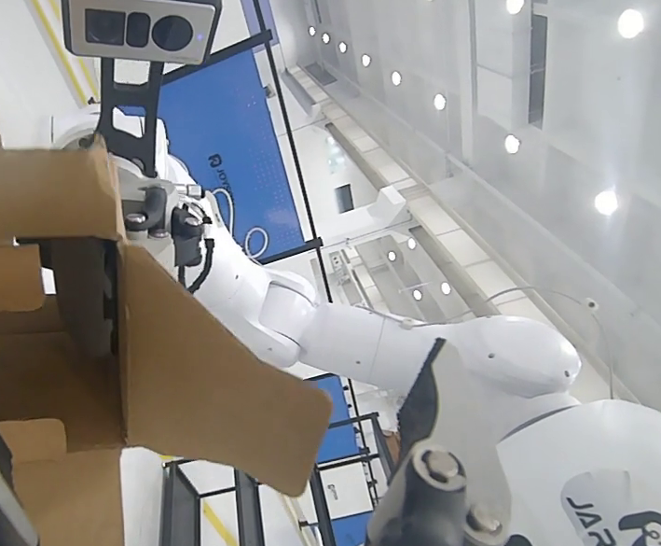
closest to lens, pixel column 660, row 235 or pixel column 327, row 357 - Pixel column 327, row 357
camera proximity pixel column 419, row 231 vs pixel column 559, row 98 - Pixel column 559, row 98
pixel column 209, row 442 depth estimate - 11.9 centimetres
